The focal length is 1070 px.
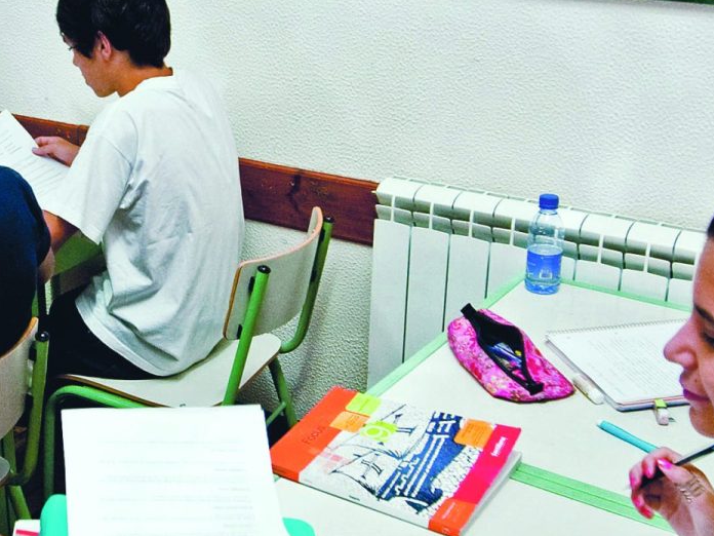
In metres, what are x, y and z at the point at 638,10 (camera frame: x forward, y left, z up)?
(2.07, -0.50, 0.47)

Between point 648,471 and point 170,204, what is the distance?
48.6 inches

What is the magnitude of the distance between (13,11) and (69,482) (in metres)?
2.13

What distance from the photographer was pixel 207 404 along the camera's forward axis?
2222 mm

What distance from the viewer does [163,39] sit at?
7.43ft

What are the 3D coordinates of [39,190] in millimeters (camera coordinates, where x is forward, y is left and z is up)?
(2386, 732, 178)

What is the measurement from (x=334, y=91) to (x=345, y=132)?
9 cm

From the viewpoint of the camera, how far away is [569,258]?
2.16 meters

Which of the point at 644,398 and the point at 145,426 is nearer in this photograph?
the point at 145,426

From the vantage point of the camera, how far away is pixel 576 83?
2155 millimetres

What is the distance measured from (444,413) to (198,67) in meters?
1.32

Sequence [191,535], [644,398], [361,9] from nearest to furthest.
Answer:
[191,535], [644,398], [361,9]

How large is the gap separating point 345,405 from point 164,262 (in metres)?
0.81

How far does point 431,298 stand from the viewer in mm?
2335

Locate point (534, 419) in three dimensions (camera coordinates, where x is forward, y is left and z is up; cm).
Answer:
(159, -24, -21)

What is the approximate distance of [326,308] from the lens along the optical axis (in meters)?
2.61

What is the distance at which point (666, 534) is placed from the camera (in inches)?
52.3

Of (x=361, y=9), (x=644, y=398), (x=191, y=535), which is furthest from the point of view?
(x=361, y=9)

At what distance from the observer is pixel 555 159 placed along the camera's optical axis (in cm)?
223

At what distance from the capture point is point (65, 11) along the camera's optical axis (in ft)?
7.32

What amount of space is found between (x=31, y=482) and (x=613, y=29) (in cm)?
154
